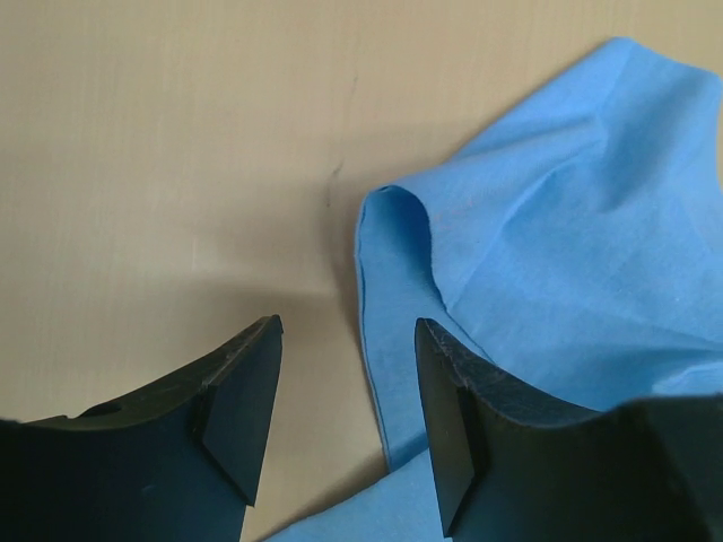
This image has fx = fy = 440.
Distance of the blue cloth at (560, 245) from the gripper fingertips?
Looks like 11.9cm.
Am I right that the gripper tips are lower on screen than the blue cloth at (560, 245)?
Yes.
